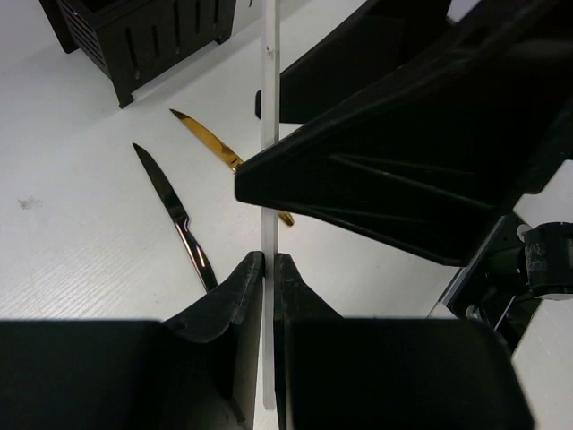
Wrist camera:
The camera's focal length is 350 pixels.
what depth is the held chopstick at column 269, row 107 at
Write numbers in words. -> Six inches.
Does the surface at column 114, row 193 appear closer to the camera than the surface at column 94, row 361 in this picture? -> No.
If you stretched a string from the held chopstick at column 269, row 107 straight to the surface at column 114, row 193, how long would it be? Write numbers in words. -> Thirteen inches.
Which has more distance from the camera: the surface at column 52, row 178 or the surface at column 439, row 33? -> The surface at column 52, row 178.
